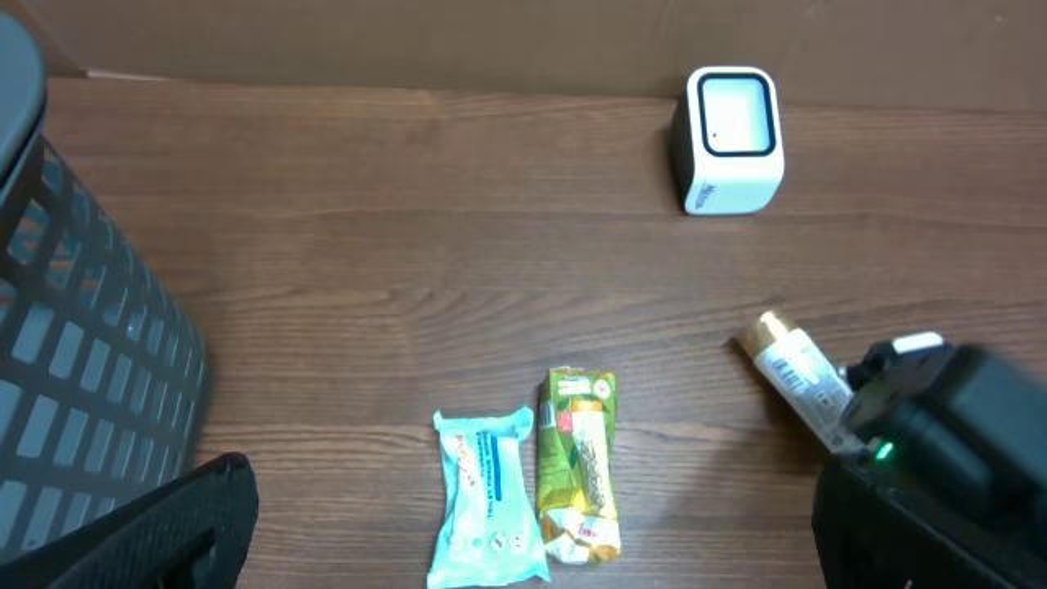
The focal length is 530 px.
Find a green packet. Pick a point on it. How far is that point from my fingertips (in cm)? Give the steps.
Where the fingertips would meet: at (520, 484), depth ≈ 9.5 cm
Green packet: at (579, 391), depth ≈ 39.9 cm
Ahead = object depth - fingertip depth = 39.9 - 9.5 = 30.4 cm
Right of the fingertips ≈ 4.1 cm
Down from the fingertips ≈ 3.8 cm
Total distance = √(ahead² + right² + down²) = √(30.4² + 4.1² + 3.8²) = 30.9 cm
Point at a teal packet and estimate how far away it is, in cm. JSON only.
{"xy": [488, 555], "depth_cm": 36.6}
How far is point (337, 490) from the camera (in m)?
0.402
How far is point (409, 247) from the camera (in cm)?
49.7
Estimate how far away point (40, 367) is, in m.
0.232
